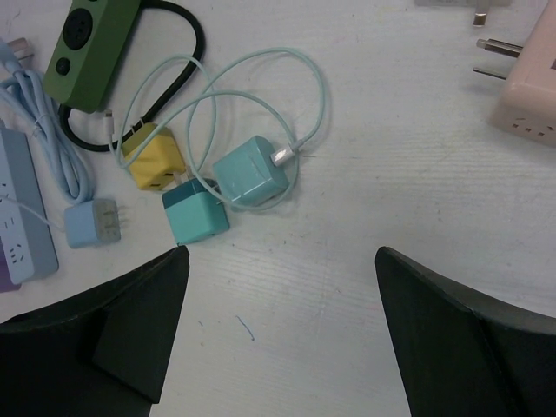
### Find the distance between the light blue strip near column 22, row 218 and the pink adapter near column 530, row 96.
0.438 metres

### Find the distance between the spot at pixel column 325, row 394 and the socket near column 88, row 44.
0.345 metres

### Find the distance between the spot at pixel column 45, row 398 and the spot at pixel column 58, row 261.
0.365 metres

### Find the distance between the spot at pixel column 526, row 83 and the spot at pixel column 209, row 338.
0.273 metres

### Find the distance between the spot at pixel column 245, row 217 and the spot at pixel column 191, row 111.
0.089 metres

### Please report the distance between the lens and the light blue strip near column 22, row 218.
0.353 metres

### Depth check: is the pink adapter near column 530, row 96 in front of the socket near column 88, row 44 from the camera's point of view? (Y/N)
Y

